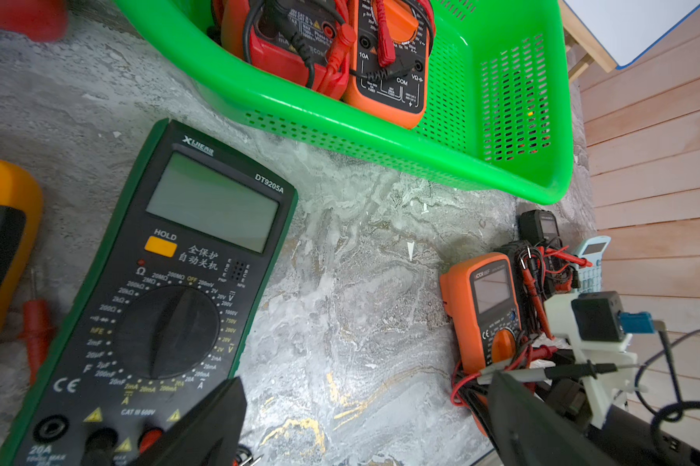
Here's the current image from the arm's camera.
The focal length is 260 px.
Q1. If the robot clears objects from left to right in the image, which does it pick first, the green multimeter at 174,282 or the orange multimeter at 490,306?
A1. The green multimeter

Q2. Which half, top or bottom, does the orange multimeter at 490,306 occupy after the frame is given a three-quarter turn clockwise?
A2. Top

